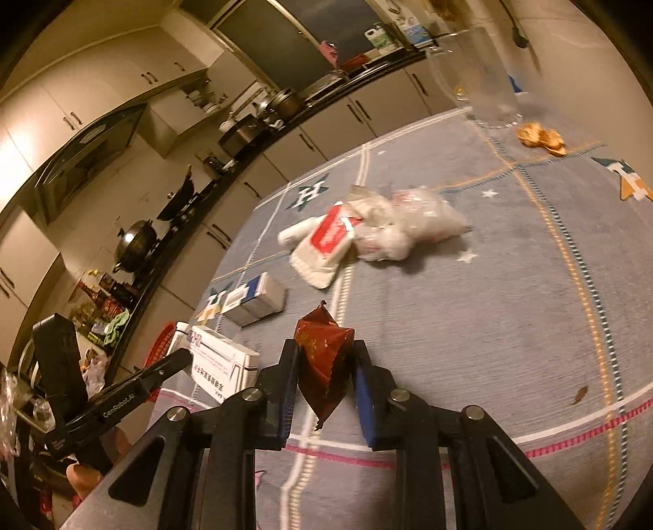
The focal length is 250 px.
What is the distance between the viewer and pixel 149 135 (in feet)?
4.155

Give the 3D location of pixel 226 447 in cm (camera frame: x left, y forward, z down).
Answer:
(2.4, 5.1, 4.3)

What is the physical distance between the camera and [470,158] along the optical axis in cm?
23.6

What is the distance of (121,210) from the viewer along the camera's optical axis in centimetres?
117.2

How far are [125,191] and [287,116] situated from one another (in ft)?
4.227

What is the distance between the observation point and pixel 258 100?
1651 millimetres

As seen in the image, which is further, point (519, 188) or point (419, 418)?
point (519, 188)

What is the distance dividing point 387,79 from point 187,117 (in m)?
1.371

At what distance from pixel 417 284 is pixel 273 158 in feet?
5.466

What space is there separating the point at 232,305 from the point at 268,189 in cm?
142.5

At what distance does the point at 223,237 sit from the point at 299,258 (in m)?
1.061

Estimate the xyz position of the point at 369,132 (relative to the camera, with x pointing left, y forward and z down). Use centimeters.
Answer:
(-27.9, 127.1, -88.1)

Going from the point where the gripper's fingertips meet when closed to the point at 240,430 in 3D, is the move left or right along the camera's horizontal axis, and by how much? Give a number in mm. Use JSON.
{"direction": "left", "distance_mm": 24}

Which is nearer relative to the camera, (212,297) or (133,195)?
(212,297)

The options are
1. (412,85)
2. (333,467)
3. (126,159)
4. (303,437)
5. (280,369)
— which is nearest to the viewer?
(280,369)

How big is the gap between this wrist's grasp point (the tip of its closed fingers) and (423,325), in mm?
79

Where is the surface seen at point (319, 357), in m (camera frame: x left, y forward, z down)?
(0.001, 0.105, 0.033)

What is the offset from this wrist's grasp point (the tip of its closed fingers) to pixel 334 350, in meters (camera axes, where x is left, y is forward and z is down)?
(-0.004, -0.026, -0.007)

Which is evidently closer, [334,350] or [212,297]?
[334,350]

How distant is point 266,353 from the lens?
9.86 inches

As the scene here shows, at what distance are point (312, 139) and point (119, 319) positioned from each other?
1454 mm

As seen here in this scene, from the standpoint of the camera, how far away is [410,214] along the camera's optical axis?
18.1 cm

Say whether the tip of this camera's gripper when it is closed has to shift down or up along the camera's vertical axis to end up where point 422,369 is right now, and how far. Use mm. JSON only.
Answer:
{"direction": "down", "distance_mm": 20}

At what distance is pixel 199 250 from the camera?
3.584 feet

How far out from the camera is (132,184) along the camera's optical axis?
1.239 m

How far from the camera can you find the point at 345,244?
0.242 meters

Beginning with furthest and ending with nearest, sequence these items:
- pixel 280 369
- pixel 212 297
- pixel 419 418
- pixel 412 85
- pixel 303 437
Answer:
pixel 412 85, pixel 212 297, pixel 303 437, pixel 280 369, pixel 419 418
